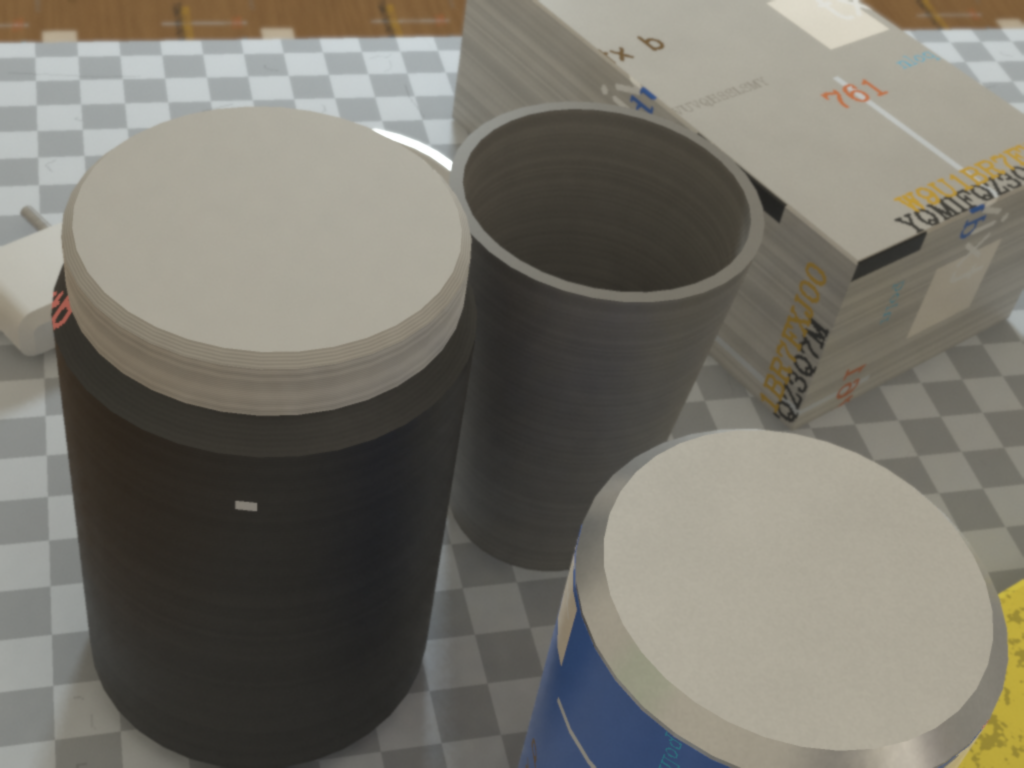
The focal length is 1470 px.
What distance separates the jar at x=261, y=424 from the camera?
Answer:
24.9cm
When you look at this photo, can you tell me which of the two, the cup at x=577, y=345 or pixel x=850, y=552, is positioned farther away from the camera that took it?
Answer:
The cup at x=577, y=345
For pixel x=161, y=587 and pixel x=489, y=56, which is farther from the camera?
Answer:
Pixel x=489, y=56
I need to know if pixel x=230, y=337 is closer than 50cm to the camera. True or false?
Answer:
True
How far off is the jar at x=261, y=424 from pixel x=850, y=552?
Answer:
10.3cm
